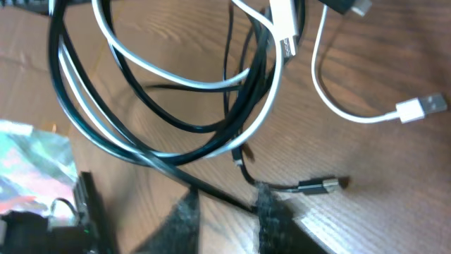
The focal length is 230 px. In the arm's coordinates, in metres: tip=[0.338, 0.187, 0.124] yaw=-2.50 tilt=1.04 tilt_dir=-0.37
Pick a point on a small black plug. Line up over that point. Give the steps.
Small black plug: pixel (320, 185)
Where the gripper would land: (330, 215)
Gap right in the image: about -0.003 m
Gap up in the image: about 0.024 m
Image right, in the arm's axes = (cos(yaw), sin(yaw)) = (cos(-2.50), sin(-2.50)) = (-0.801, -0.598)
Image up, in the arm's axes = (-sin(yaw), cos(yaw)) = (0.598, -0.801)
Move = gap right * image right + gap up * image up = -0.003 * (-0.801, -0.598) + 0.024 * (0.598, -0.801) = (0.017, -0.017) m
Target = tip + move = (0.338, 0.187) + (0.017, -0.017) = (0.355, 0.170) m
Distance to move = sqrt(0.017^2 + (-0.017)^2) = 0.024 m
Lined up before the move (within 0.02 m)? 0.024 >= 0.02, so no
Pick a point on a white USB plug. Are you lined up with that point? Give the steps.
White USB plug: pixel (423, 108)
Where the gripper would land: (330, 215)
Gap right in the image: about 0.076 m
Gap up in the image: about 0.069 m
Image right, in the arm's axes = (cos(yaw), sin(yaw)) = (cos(-2.50), sin(-2.50)) = (-0.801, -0.598)
Image up, in the arm's axes = (-sin(yaw), cos(yaw)) = (0.598, -0.801)
Move = gap right * image right + gap up * image up = 0.076 * (-0.801, -0.598) + 0.069 * (0.598, -0.801) = (-0.020, -0.101) m
Target = tip + move = (0.338, 0.187) + (-0.020, -0.101) = (0.318, 0.086) m
Distance to move = sqrt((-0.020)^2 + (-0.101)^2) = 0.103 m
Lined up (within 0.02 m)? 0.103 >= 0.02, so no
